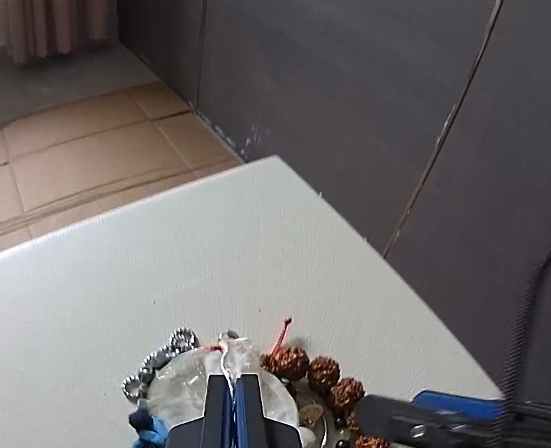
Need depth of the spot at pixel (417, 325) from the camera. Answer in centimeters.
27.0 cm
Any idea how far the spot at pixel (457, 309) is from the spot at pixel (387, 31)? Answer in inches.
18.3 in
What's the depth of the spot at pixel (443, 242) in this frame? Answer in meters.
0.668 m
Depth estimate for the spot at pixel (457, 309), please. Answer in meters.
0.676 m
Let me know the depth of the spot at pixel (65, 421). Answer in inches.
7.4 in
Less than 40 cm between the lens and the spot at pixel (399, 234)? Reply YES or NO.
NO
